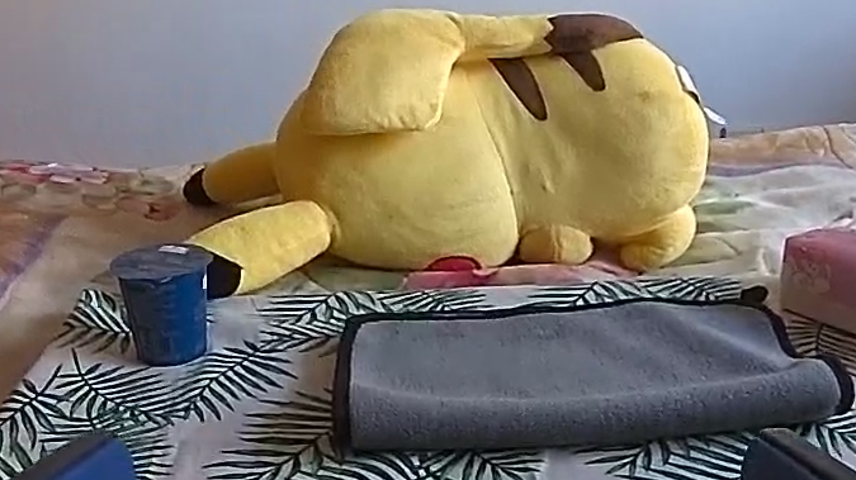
<question>Which side of the image centre has room free of the dark blue cup at (166, 303), left or right?
A. left
B. right</question>
<answer>B. right</answer>
<question>With x counting up from the image's left edge, would assigning the yellow plush toy at (487, 155)'s x to the dark blue cup at (166, 303) by mistake give an x that is too large or too small?
A. too small
B. too large</question>
<answer>B. too large</answer>
<question>Using screen coordinates where y increases downward, is the dy needed to move a cursor from the dark blue cup at (166, 303) to the yellow plush toy at (487, 155) positive or negative?
A. negative
B. positive</question>
<answer>A. negative</answer>
<question>Would a line sliding down from the top of the photo reach the yellow plush toy at (487, 155) before the dark blue cup at (166, 303)?
A. no
B. yes</question>
<answer>B. yes</answer>
<question>If a printed copy of the photo were rotated by 180 degrees once, where would the grey towel at (582, 376) be, left or right?
A. right
B. left</question>
<answer>B. left</answer>
<question>Compared with the left side of the image, does the right side show more or less of the grey towel at (582, 376)?
A. more
B. less</question>
<answer>A. more</answer>
